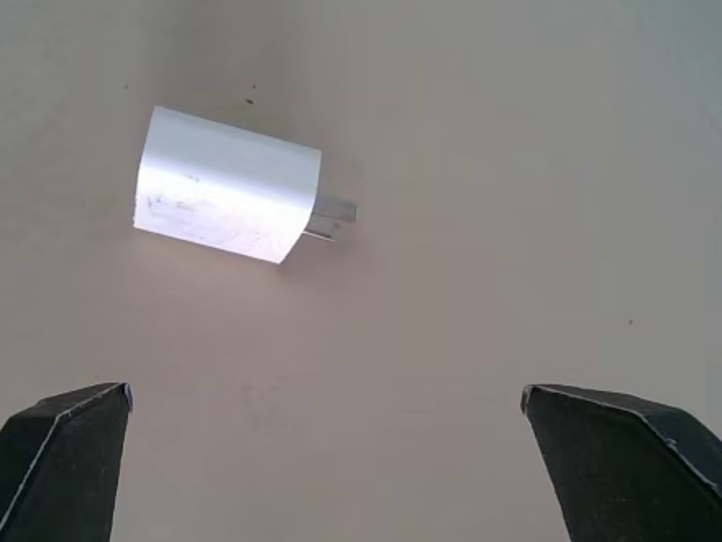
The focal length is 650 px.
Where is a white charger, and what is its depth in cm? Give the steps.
Location: (217, 186)
Edge pixels: (231, 251), (262, 135)
Span in pixels = √((262 - 231)² + (251 - 135)²) = 120 px
True span ≈ 3.4 cm
Depth = focal length · true span / span in pixels = 650 · 3.4 / 120 = 18.4 cm
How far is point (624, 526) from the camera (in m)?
0.077
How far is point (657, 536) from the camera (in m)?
0.071
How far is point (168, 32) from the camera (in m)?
0.221
